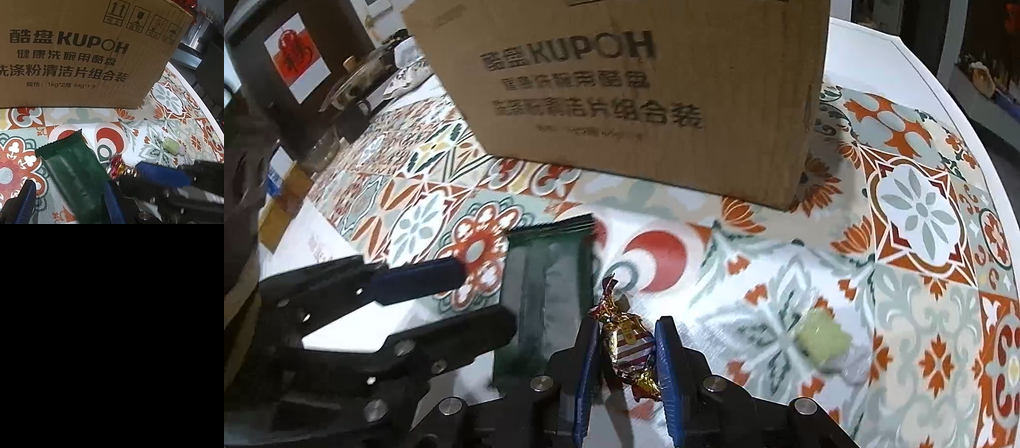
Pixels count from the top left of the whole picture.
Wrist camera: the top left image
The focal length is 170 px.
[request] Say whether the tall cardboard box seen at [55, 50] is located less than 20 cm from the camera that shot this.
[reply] yes
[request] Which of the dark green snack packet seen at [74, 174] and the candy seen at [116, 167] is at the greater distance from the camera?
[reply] the candy
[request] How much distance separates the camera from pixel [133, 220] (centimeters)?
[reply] around 7.2 cm
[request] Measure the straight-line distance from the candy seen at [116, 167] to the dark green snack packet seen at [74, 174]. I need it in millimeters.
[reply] around 42 mm
